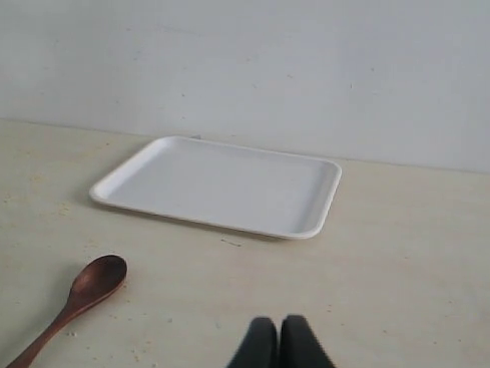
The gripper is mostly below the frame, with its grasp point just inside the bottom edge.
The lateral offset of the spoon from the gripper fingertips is 149 millimetres left.
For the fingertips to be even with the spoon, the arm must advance 278 millimetres.
